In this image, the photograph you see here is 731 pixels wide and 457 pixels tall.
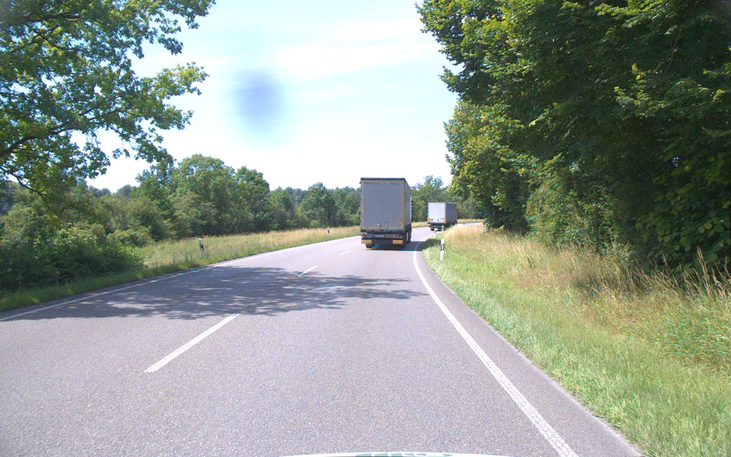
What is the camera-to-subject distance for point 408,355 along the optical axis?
7248mm

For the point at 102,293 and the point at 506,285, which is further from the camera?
the point at 506,285

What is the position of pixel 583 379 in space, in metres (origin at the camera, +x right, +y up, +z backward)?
(1.97, -1.37, -5.72)

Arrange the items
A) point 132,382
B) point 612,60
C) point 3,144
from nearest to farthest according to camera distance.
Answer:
1. point 132,382
2. point 612,60
3. point 3,144

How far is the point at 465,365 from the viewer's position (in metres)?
6.81

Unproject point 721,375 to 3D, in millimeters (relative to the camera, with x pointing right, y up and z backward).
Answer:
(3737, -1537, -6569)

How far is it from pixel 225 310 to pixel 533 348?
18.8 feet

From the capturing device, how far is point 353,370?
651 cm

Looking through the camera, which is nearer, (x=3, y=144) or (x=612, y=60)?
(x=612, y=60)

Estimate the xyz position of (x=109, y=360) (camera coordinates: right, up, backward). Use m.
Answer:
(-2.91, -1.43, -6.84)

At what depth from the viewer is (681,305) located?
8.11 metres

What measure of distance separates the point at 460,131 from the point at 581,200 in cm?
1394

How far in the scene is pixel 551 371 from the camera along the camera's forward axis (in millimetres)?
6501

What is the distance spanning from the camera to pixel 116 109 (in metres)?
19.6

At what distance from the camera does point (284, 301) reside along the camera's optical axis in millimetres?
12206

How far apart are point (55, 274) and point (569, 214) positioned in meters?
15.6

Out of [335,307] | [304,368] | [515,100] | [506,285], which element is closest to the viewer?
[304,368]

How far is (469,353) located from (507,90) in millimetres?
5887

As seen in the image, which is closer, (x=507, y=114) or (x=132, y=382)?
(x=132, y=382)

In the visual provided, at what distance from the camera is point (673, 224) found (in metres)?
12.1

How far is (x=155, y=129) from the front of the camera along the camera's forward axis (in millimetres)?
20971

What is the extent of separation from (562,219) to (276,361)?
16909mm

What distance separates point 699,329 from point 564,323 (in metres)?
2.33
